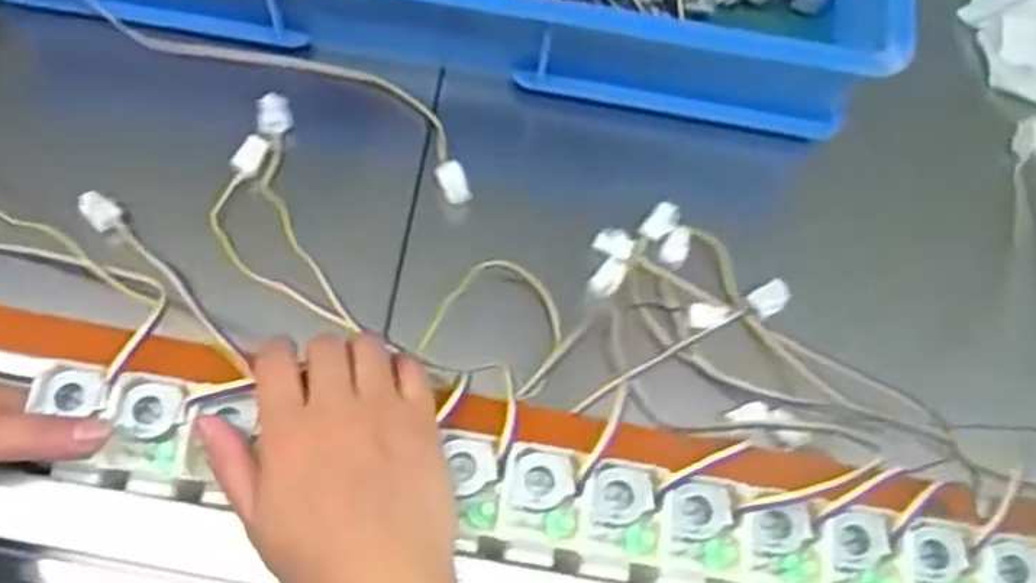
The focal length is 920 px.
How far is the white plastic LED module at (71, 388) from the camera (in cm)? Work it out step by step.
Opposite edges: (28, 391), (106, 391)
True size ≈ 3.4 cm
Apparent size = 106 − 28 = 78 px
Distance = focal length × true size / apparent size = 920 × 3.4 / 78 = 40.1 cm
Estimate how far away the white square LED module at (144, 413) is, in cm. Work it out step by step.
Opposite edges: (110, 413), (185, 413)
True size ≈ 3.3 cm
Apparent size = 185 − 110 = 75 px
Distance = focal length × true size / apparent size = 920 × 3.3 / 75 = 40.5 cm
